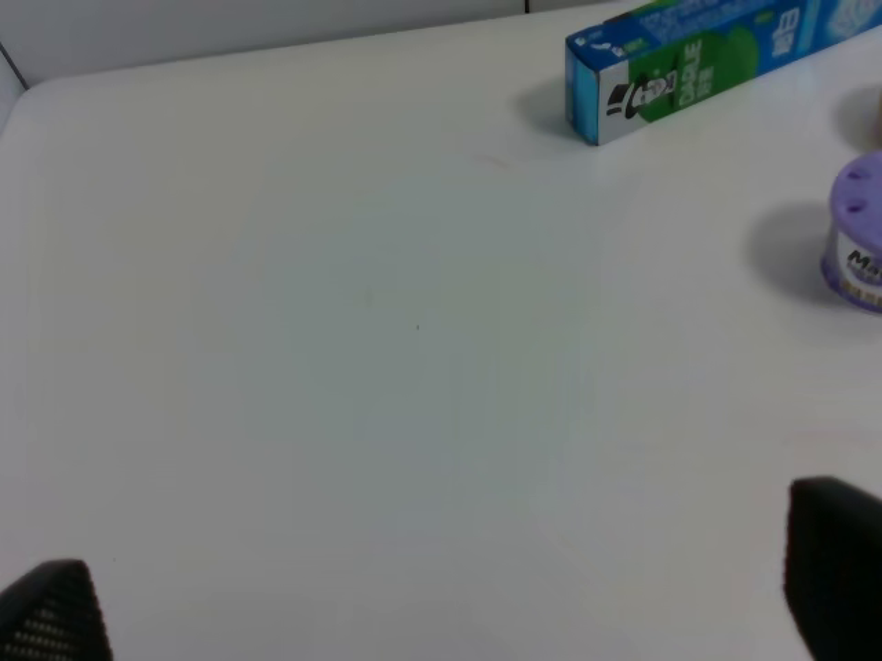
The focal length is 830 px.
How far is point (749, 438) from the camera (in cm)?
41.4
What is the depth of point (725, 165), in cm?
53.3
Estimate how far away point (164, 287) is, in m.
0.511
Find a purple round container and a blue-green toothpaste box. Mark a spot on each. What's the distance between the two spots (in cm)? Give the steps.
Purple round container: at (857, 234), depth ≈ 41.4 cm
Blue-green toothpaste box: at (689, 70), depth ≈ 54.0 cm
Gap across the image ≈ 12.9 cm
Depth gap = 54.0 - 41.4 = 12.6 cm
Total distance = √(gap across the image² + depth gap²) = √(12.9² + 12.6²) = 18.0 cm
